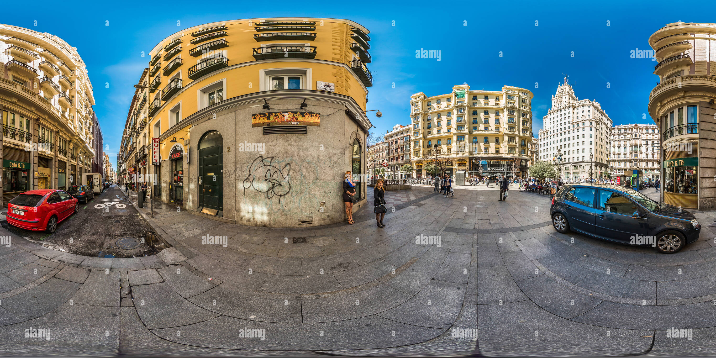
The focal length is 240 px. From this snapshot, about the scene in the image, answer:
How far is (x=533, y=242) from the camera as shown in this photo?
614 cm

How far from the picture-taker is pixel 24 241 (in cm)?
677

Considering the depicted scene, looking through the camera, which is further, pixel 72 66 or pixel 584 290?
pixel 72 66

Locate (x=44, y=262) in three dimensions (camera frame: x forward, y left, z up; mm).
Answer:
(5219, 6830, -1815)

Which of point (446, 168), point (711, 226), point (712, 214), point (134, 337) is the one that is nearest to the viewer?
point (134, 337)

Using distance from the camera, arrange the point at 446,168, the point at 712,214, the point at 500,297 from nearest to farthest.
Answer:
the point at 500,297, the point at 712,214, the point at 446,168

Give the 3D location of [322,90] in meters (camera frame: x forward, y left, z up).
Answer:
(9.66, 1.45, 3.58)

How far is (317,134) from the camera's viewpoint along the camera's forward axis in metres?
9.19

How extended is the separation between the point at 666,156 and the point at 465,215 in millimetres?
13245

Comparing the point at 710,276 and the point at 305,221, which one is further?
the point at 305,221

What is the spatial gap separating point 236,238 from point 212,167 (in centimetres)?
555

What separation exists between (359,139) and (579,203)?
28.7 ft

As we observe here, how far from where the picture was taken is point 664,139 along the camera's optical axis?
13.0 meters

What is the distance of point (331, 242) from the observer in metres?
6.64

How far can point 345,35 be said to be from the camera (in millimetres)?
10883

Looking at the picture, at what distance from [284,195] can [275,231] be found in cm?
138

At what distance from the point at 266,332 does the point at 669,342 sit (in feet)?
16.9

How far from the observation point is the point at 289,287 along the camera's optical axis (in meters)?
4.14

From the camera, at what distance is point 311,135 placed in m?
9.12

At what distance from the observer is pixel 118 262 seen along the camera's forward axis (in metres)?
5.33

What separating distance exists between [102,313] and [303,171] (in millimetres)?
6161

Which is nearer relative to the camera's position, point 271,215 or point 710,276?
point 710,276

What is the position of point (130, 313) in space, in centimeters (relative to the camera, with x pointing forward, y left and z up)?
(352, 334, -197)
